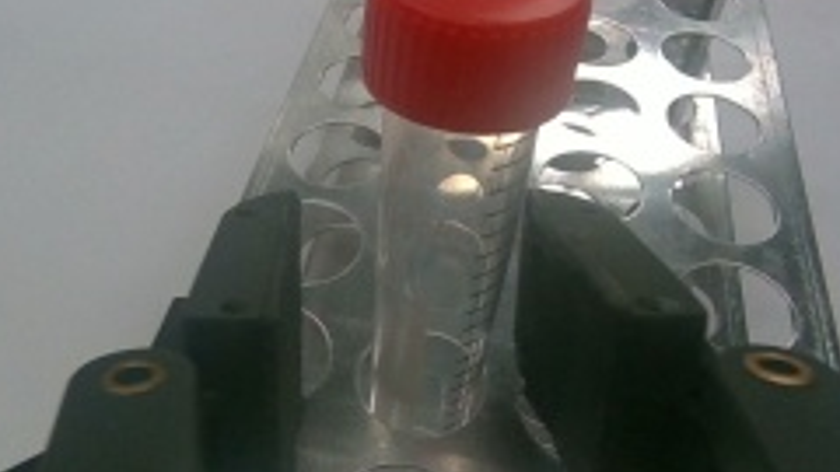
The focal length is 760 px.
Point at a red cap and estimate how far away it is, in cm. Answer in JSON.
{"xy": [477, 1], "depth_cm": 6.2}
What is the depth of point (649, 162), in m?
0.143
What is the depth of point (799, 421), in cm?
6.5
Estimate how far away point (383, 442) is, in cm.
9.6
